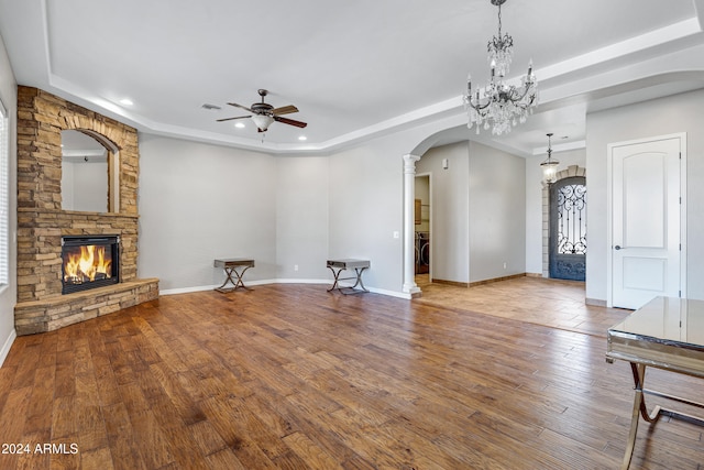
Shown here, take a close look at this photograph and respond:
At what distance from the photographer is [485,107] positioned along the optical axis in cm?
318

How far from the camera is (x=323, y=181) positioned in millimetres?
7406

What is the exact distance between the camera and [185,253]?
6270 millimetres

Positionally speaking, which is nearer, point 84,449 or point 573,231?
point 84,449

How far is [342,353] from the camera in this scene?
3211 mm

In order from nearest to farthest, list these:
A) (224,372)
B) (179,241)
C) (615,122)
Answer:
(224,372) → (615,122) → (179,241)

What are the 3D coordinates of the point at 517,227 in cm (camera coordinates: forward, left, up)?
(821, -397, 18)

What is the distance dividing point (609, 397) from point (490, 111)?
2449 mm

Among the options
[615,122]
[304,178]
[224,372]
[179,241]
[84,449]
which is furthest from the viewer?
[304,178]

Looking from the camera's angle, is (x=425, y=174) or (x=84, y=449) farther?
(x=425, y=174)

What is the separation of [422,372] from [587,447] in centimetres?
118

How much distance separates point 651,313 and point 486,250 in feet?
18.5

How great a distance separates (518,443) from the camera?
6.11 ft

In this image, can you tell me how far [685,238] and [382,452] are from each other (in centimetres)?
491

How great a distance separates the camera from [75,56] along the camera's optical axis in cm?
353

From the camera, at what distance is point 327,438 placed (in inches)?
75.1

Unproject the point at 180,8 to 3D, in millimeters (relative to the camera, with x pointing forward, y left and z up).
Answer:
(2732, 1364, 1808)

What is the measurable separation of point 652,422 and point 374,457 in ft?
5.58

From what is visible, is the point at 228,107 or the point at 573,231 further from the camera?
the point at 573,231

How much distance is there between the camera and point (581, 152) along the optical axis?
751cm

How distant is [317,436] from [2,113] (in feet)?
13.4

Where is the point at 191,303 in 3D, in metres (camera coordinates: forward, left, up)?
(5.39, 2.52, -1.07)

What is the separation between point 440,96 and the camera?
4535mm
